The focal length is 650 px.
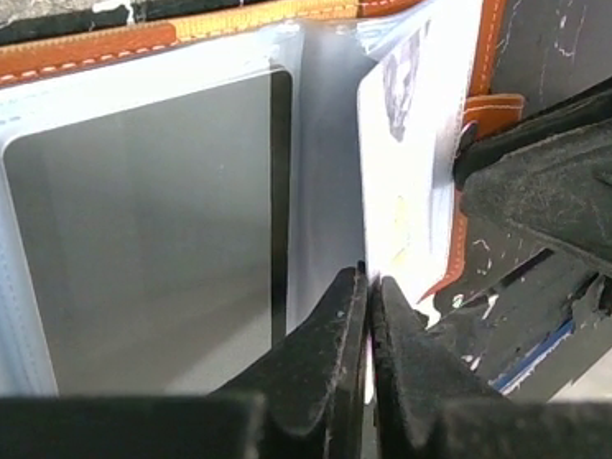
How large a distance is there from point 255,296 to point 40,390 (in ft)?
0.173

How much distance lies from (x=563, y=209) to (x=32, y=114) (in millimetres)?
123

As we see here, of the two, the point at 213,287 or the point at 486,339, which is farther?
the point at 486,339

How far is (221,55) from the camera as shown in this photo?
4.90 inches

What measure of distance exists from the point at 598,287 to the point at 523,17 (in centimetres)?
20.8

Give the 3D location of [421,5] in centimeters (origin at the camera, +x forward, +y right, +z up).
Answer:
(15.1, 2.8, 5.4)

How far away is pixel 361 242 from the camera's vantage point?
155 millimetres

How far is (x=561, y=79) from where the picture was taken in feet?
0.727

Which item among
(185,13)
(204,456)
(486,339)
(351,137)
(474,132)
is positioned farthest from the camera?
(486,339)

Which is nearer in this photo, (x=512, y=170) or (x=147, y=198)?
(x=147, y=198)

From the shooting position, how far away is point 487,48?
0.183 metres

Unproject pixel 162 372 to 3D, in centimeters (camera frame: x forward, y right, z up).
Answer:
(15.3, -3.2, -3.3)

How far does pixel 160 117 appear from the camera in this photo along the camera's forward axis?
0.400 ft

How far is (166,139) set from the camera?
0.410 feet

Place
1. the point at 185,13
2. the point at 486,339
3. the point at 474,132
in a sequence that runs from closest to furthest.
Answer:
the point at 185,13, the point at 474,132, the point at 486,339

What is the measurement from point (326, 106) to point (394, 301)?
0.047 meters

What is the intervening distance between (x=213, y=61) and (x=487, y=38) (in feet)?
0.305

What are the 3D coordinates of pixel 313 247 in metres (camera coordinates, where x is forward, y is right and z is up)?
(0.160, 0.002, -0.004)

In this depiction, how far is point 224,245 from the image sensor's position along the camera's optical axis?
14.7 centimetres

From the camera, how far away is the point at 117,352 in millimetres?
140

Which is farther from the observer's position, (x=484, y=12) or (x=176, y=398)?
(x=484, y=12)

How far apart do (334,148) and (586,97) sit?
0.081 m

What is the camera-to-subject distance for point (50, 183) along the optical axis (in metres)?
0.114
